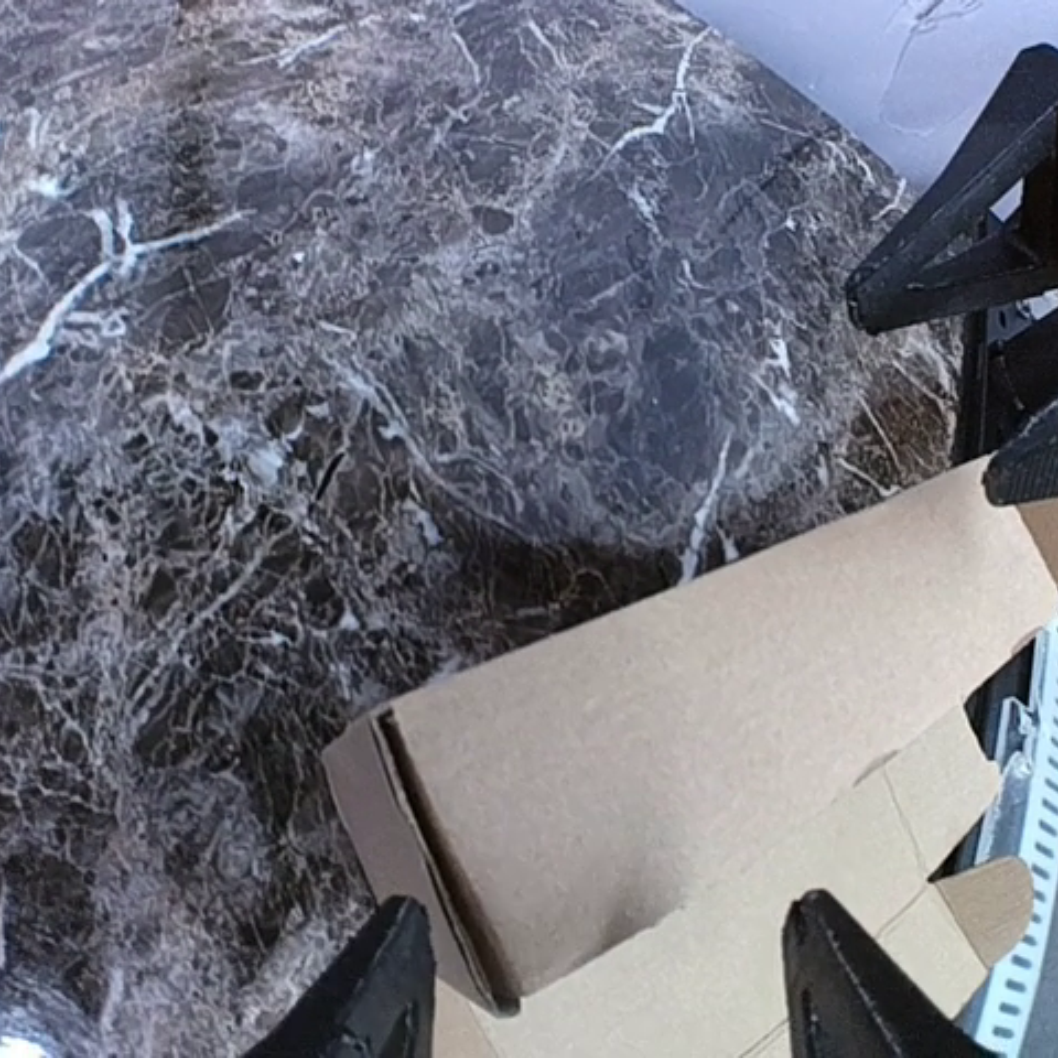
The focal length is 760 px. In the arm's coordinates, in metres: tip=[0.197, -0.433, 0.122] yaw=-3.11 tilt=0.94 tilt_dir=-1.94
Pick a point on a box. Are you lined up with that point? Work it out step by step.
Box: pixel (563, 794)
Spot straight below the gripper: (574, 925)
Gap right in the picture ≈ -0.001 m
Gap up in the picture ≈ 0.021 m
Picture right, in the arm's axes = (cos(yaw), sin(yaw)) = (cos(-3.11), sin(-3.11)) = (-1.000, -0.032)
Picture up, in the arm's axes = (-sin(yaw), cos(yaw)) = (0.032, -1.000)
Move = gap right × picture right + gap up × picture up = -0.001 × (-1.000, -0.032) + 0.021 × (0.032, -1.000) = (0.002, -0.021) m
Goal = tip + move = (0.197, -0.433) + (0.002, -0.021) = (0.199, -0.454) m
Distance to move = √(0.002² + (-0.021)²) = 0.021 m
Lined up (within 0.02 m)? 0.021 ≥ 0.02, so no
